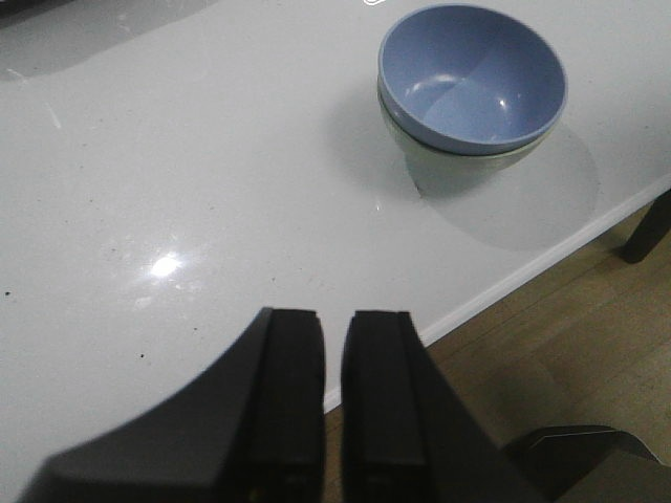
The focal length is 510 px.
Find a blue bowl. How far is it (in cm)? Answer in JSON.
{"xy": [474, 84], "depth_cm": 42.1}
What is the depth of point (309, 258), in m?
0.372
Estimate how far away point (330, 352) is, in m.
0.337
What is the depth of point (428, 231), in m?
0.378
